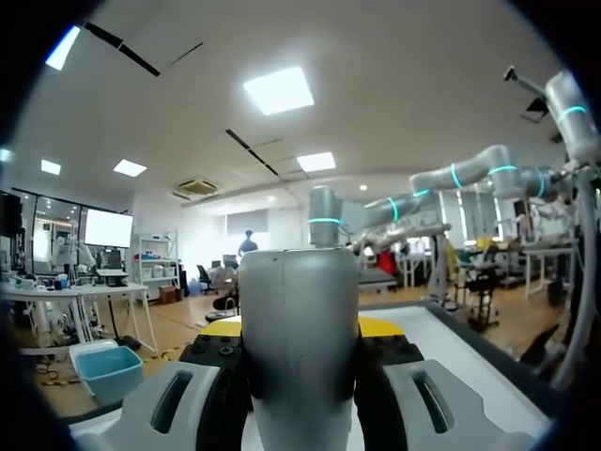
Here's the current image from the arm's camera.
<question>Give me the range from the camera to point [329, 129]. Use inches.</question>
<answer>96.9 inches</answer>
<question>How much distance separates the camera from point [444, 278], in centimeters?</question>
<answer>190.2 centimeters</answer>
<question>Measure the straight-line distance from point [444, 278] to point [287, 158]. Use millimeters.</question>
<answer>3004 millimeters</answer>
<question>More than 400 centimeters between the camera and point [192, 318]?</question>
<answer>No</answer>
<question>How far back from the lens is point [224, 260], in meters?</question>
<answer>5.114 meters</answer>
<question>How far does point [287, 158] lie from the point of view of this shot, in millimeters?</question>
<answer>3263 millimeters</answer>
